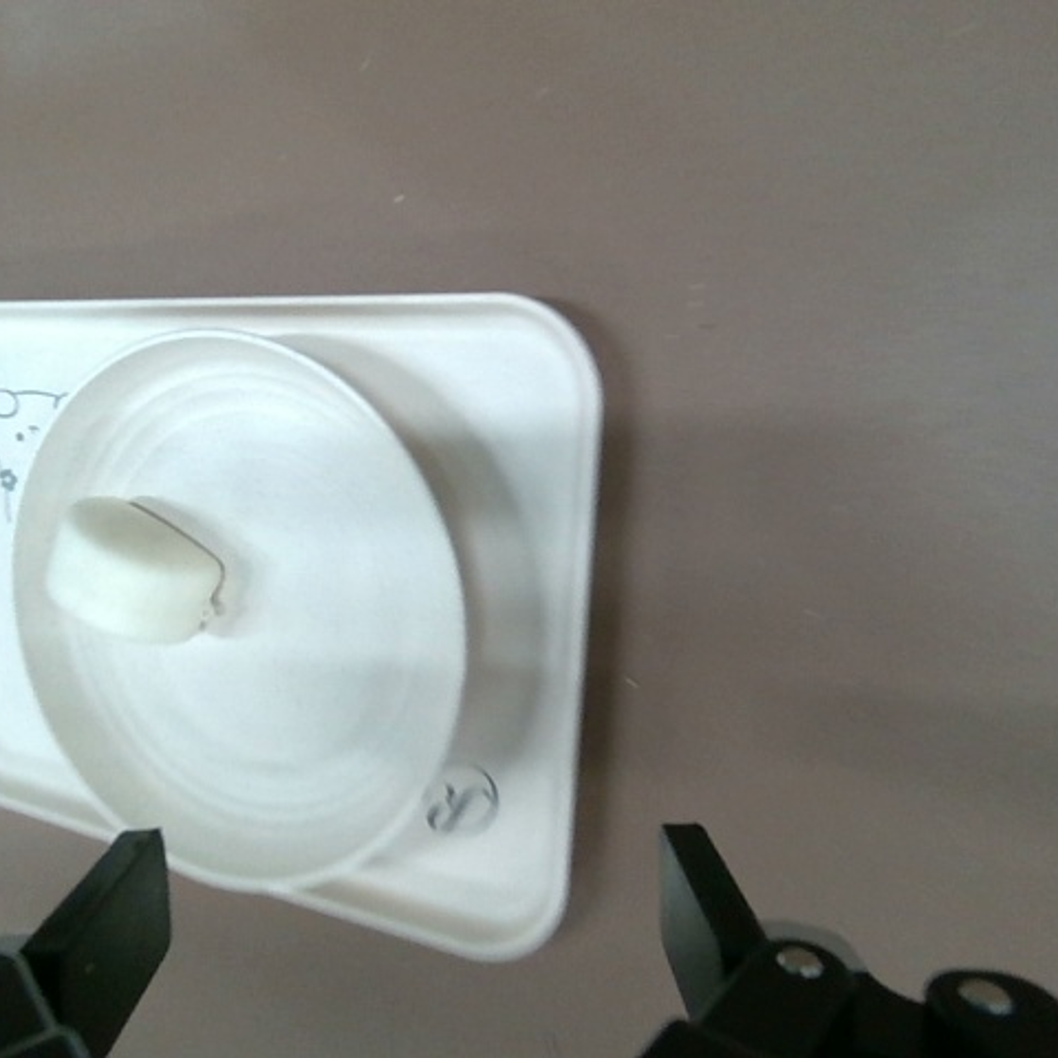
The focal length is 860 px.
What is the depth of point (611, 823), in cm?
27.8
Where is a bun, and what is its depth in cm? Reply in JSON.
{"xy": [135, 567], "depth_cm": 30.8}
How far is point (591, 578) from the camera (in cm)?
27.2
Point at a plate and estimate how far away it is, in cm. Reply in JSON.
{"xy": [325, 660], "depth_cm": 31.1}
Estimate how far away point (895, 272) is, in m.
0.227
